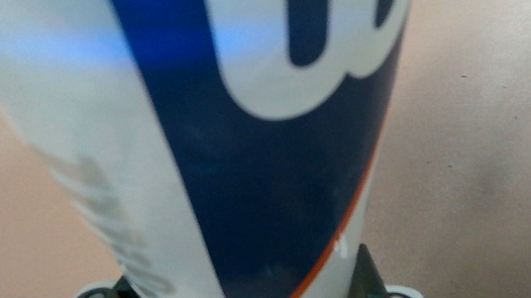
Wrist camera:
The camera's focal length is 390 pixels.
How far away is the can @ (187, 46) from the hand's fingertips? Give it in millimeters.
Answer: ~138 mm.
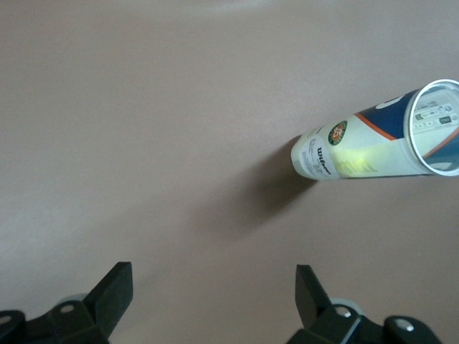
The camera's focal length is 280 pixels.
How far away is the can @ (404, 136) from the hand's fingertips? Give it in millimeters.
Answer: ~177 mm.
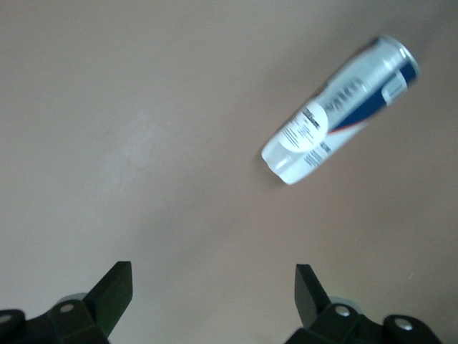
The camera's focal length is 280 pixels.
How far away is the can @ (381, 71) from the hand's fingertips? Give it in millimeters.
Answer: ~308 mm.
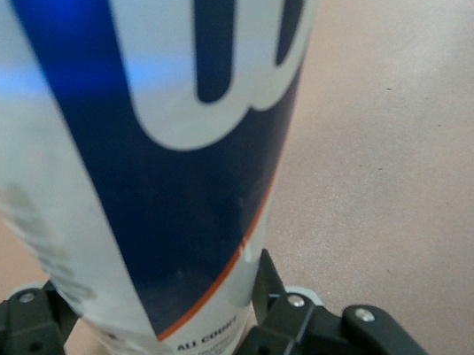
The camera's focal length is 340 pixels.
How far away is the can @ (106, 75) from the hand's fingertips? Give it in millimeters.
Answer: ~138 mm.
